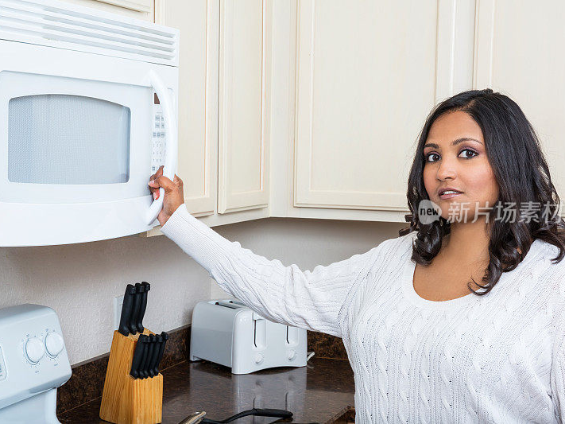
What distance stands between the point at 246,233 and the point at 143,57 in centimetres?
125

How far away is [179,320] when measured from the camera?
7.21 feet

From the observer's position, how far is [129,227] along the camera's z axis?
1.28m

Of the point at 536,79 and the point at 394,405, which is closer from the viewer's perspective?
the point at 394,405

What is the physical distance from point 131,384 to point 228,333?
51 centimetres

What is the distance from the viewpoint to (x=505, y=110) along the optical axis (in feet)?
4.25

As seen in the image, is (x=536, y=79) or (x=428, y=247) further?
(x=536, y=79)

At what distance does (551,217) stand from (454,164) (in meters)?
0.22

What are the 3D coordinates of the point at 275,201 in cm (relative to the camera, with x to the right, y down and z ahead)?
(-2, -3, 206)

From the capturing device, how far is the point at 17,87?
105cm

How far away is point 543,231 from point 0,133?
37.0 inches

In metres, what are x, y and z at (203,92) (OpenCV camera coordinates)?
(-0.19, -0.28, 1.66)

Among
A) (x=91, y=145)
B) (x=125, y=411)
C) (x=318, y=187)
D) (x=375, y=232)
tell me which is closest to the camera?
(x=91, y=145)

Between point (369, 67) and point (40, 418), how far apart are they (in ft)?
3.93

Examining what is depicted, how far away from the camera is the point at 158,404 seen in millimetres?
1623

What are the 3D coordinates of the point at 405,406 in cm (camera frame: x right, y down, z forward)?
(22, 35, 129)

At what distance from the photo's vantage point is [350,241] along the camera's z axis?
240 cm

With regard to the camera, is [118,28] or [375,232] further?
[375,232]

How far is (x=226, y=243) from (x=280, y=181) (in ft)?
2.00

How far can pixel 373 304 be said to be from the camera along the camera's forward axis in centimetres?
137

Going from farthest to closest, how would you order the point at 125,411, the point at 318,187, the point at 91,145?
the point at 318,187 > the point at 125,411 > the point at 91,145

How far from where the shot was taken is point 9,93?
104 cm

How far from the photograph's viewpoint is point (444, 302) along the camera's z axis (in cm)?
128
